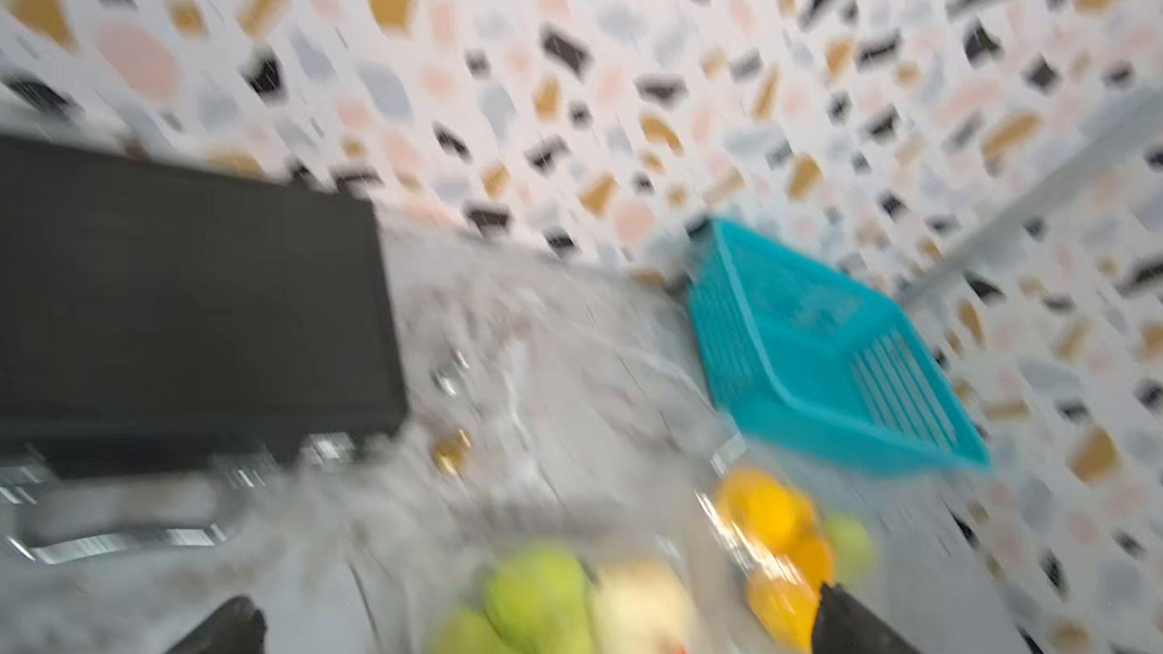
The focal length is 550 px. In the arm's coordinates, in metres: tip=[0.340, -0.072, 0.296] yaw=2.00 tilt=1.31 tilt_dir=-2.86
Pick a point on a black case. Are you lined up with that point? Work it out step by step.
Black case: pixel (101, 314)
Going straight down, the gripper lands: below the picture
Offset right in the picture: about -0.162 m
Offset up in the picture: about 0.184 m
Picture right, in the arm's axes = (cos(yaw), sin(yaw)) = (cos(2.00), sin(2.00)) = (-0.416, 0.909)
Picture up, in the arm's axes = (-sin(yaw), cos(yaw)) = (-0.909, -0.416)
Move = offset right * picture right + offset up * picture up = -0.162 * (-0.416, 0.909) + 0.184 * (-0.909, -0.416) = (-0.100, -0.224) m
Target = tip + move = (0.340, -0.072) + (-0.100, -0.224) = (0.240, -0.296) m
Length of the move = sqrt((-0.100)^2 + (-0.224)^2) = 0.245 m
Lined up (within 0.02 m)? 0.245 >= 0.02, so no
